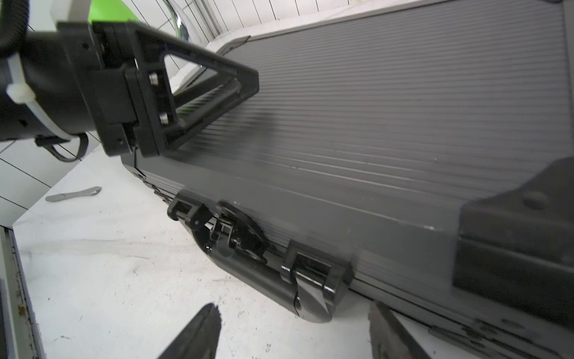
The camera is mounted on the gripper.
<question>Which lies at a shorter distance from the camera: the spot at (244, 245) or the spot at (480, 100)?</question>
<answer>spot at (480, 100)</answer>
<question>Range to the lock near (239, 232) in centimeters?</question>
<answer>14.5</answer>
<question>distance camera the spot at (517, 10)
(Unit: centimeters)</question>
<answer>13.5</answer>
<question>Quick one: depth of the spot at (375, 95) in centimeters?</question>
<answer>13.6</answer>
<question>I want to know how far the spot at (265, 184) is from the camera. (Unit: centimeters)</question>
<answer>12.3</answer>
<question>How much distance separates the camera from the spot at (517, 99) in centimeters?</question>
<answer>9.8</answer>
